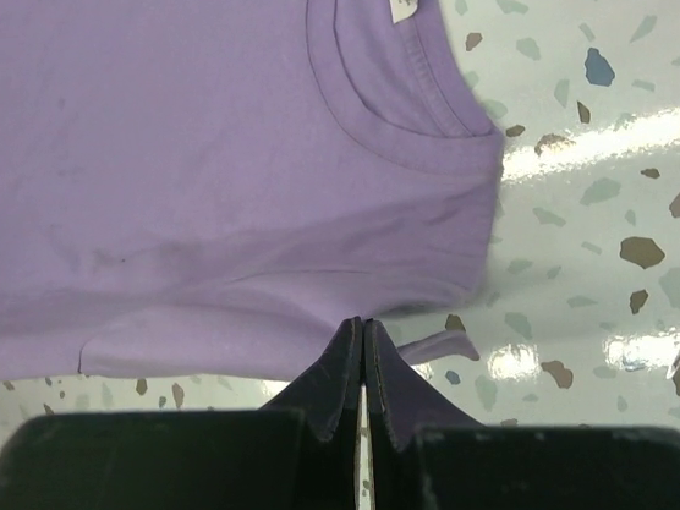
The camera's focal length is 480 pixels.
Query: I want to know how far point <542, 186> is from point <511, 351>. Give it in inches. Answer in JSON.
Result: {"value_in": 3.8}
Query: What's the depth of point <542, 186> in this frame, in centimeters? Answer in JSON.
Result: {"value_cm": 26.3}
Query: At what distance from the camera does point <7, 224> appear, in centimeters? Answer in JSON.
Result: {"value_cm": 46.6}
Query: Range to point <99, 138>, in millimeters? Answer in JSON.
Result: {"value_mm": 407}
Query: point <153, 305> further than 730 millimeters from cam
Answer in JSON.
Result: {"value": false}
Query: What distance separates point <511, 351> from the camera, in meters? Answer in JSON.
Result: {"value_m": 0.275}
